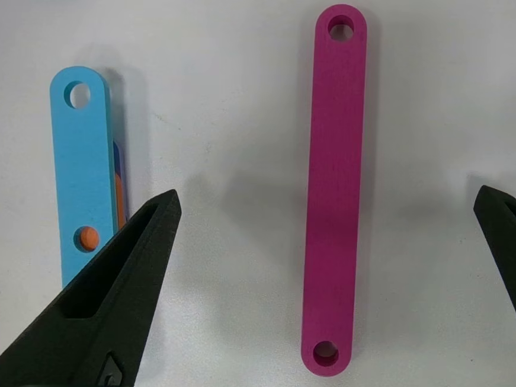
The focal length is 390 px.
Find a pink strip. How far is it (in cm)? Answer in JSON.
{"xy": [338, 54], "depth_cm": 13.1}
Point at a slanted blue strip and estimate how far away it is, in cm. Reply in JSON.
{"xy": [83, 148], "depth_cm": 13.2}
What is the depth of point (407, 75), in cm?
13.7
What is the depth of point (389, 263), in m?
0.138
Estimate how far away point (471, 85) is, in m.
0.135
